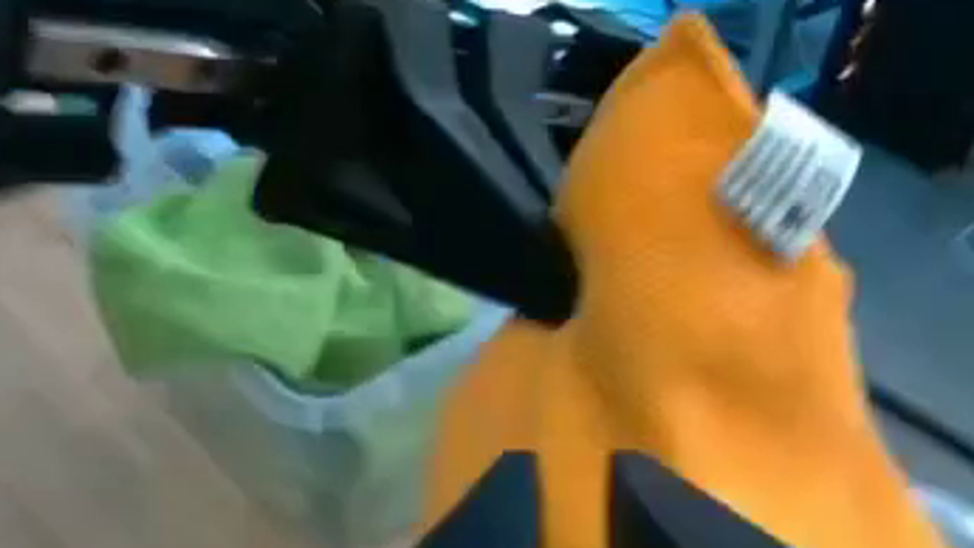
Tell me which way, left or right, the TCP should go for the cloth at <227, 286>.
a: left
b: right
a
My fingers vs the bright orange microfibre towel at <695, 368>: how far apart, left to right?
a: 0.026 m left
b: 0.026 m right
b
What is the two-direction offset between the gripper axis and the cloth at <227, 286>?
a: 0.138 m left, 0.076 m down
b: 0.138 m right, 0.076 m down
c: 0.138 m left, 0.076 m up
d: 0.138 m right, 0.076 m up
a
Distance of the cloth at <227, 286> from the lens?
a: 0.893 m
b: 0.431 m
b
